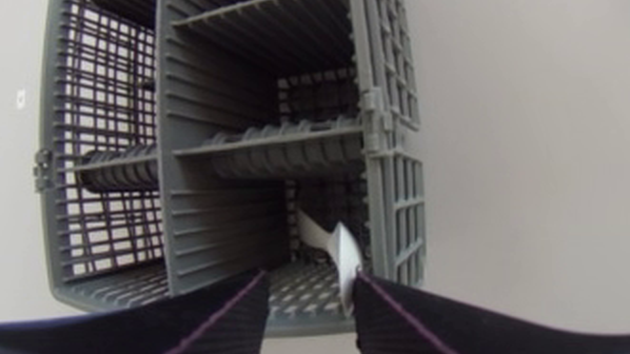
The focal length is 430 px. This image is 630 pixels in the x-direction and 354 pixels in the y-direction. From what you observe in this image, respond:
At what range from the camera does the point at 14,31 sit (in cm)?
36.4

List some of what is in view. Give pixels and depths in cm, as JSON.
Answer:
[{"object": "basket", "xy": [377, 86], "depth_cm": 12.2}]

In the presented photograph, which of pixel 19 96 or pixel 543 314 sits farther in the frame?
pixel 19 96

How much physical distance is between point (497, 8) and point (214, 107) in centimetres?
16.5

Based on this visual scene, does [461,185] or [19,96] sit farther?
[19,96]

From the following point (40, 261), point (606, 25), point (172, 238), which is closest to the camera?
point (172, 238)

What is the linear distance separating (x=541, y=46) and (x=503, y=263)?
121 millimetres

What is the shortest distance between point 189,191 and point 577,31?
217mm

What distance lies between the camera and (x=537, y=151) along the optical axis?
20.9 centimetres

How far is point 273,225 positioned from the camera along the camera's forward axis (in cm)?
21.8

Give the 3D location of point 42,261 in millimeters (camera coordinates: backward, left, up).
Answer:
(-334, 249, -79)

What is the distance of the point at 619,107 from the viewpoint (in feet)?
0.632

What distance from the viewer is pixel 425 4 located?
0.751 ft

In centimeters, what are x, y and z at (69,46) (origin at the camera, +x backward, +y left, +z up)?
(-18.0, 12.0, 6.3)

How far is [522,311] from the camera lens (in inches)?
8.25

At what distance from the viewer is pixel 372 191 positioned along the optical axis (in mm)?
120

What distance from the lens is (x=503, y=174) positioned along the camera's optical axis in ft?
0.706

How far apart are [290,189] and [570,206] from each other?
154 mm
